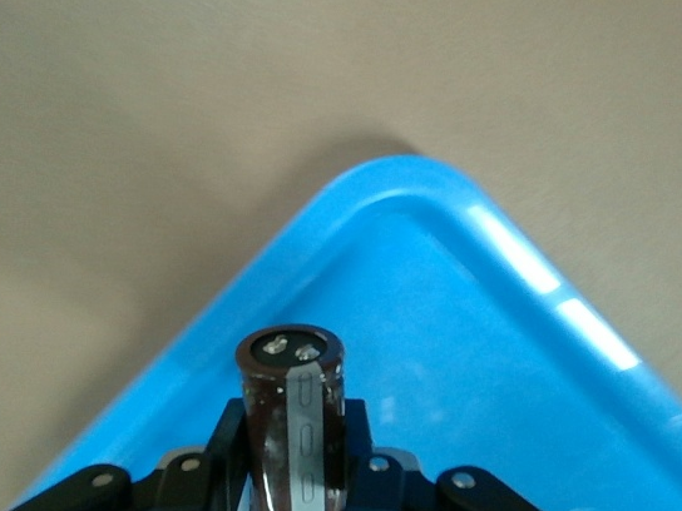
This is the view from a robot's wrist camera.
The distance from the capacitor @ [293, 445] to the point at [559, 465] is 15.8 centimeters.
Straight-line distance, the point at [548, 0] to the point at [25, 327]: 25.1 centimeters.
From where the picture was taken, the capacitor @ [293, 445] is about 12.7 centimeters away.
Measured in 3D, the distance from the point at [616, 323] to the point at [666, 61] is 10.4 centimeters.
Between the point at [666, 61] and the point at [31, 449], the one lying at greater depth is the point at [31, 449].
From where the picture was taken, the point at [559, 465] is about 22.5 centimeters away.
